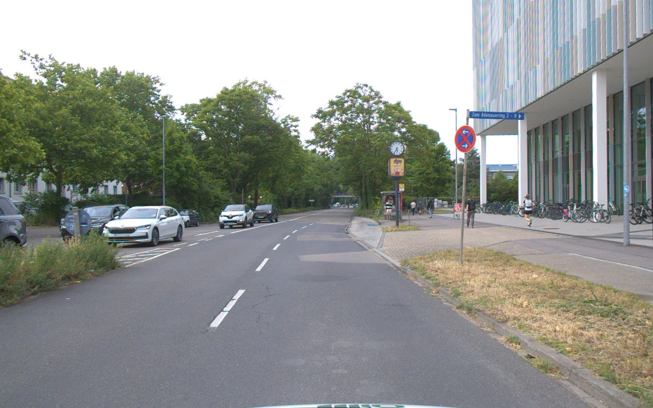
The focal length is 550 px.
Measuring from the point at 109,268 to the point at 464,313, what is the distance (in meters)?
8.26

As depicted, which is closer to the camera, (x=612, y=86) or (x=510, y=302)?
(x=510, y=302)

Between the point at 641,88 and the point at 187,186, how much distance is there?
34650 millimetres

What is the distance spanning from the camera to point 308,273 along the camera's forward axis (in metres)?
12.9

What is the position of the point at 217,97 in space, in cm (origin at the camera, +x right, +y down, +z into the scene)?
(-1280, -1099, 6137)

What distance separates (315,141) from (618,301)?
63.3 metres

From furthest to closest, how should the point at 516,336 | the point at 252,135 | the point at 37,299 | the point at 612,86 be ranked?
the point at 252,135 > the point at 612,86 > the point at 37,299 > the point at 516,336

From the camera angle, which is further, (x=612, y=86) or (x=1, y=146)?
(x=612, y=86)

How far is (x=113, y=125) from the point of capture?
4242 centimetres

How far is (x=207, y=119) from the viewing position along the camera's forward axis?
61.4 m

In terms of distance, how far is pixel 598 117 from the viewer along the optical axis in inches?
1187

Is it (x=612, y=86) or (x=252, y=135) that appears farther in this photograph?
(x=252, y=135)

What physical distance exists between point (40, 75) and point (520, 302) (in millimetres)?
42640

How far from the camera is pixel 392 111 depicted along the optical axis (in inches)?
2875

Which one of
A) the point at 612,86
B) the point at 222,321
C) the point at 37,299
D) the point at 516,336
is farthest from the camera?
the point at 612,86

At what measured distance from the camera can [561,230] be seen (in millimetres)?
25222

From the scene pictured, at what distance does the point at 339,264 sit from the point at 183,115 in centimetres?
5833

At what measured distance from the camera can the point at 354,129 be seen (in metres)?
73.5

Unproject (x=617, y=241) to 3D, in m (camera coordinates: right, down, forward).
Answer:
(9.60, 1.30, 18.47)

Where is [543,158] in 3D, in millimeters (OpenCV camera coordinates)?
(19978, -3772, 51812)

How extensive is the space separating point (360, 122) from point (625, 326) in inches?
2593

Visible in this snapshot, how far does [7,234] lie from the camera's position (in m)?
12.0

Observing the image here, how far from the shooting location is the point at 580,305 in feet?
25.5
